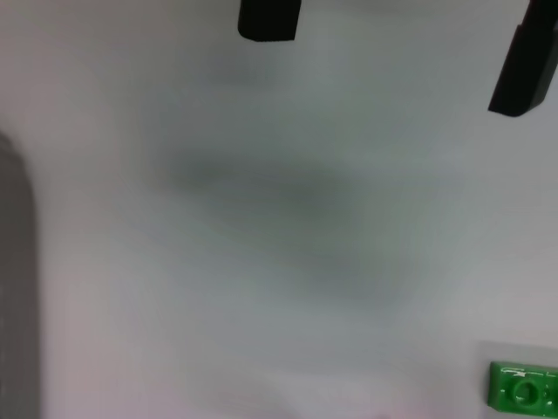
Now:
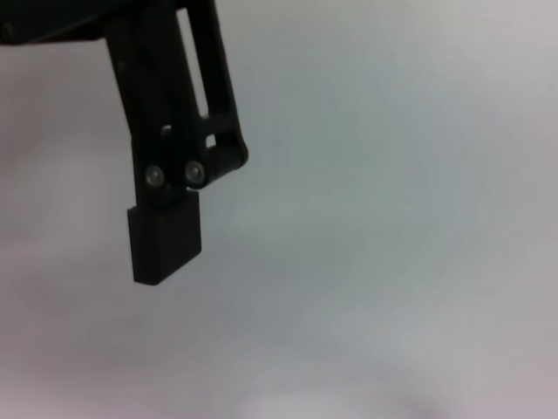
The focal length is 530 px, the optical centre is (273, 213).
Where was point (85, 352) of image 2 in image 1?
[258, 187]
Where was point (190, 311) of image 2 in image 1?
[369, 176]
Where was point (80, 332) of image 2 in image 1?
[258, 167]
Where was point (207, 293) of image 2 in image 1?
[391, 164]
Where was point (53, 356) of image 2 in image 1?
[227, 183]
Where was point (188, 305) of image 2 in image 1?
[369, 171]
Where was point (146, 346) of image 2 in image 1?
[318, 198]
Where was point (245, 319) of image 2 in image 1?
[423, 200]
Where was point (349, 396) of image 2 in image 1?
[512, 306]
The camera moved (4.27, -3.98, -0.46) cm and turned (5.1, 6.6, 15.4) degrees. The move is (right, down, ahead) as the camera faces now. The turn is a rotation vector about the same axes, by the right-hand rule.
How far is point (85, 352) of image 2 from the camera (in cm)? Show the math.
Match in image 1: (258, 187)
Lens distortion: small
Without the rotation = (258, 187) rotated by (-5.1, -6.6, -15.4) degrees = (197, 247)
Parallax in x = 197 - 85 = 112 px
Pixels from centre = 197 - 273 = -76 px
Depth = (focal length · move right - pixels from centre · move ahead) / parallax = (530 · 4.27 - (-76) · (-0.46)) / 112 = (2263.1 - 34.96) / 112 = 2228.14 / 112 = 19.9 cm
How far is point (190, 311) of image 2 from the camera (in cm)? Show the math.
Match in image 1: (369, 176)
Lens distortion: small
Without the rotation = (369, 176) rotated by (-5.1, -6.6, -15.4) degrees = (301, 207)
Parallax in x = 301 - 190 = 111 px
Pixels from centre = 301 - 273 = 28 px
Depth = (focal length · move right - pixels from centre · move ahead) / parallax = (530 · 4.27 - 28 · (-0.46)) / 111 = (2263.1 - (-12.88)) / 111 = 2275.98 / 111 = 20.5 cm
